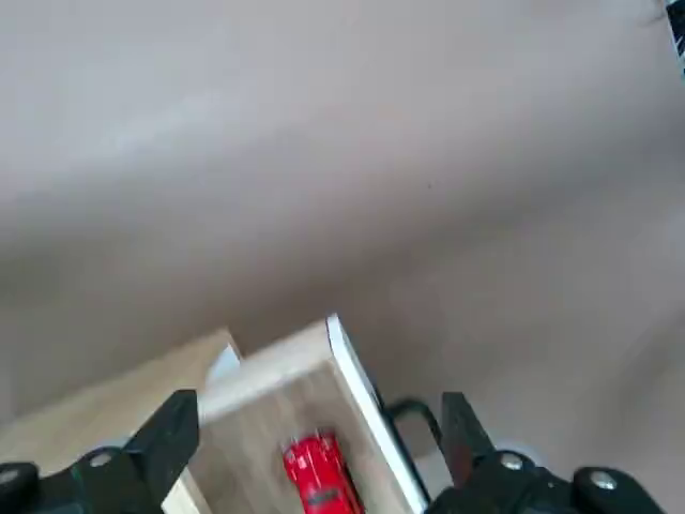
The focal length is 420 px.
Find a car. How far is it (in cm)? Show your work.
Location: (318, 483)
Edge pixels: (297, 489), (348, 469)
Span in the image = √((348 − 297)² + (489 − 469)²) = 55 px
Actual span ≈ 4.2 cm
Distance from the camera = focal length × actual span ÷ span in the image = 420 × 4.2 ÷ 55 = 32.1 cm
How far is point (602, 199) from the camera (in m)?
0.46
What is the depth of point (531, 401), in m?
0.48
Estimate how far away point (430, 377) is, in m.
0.47
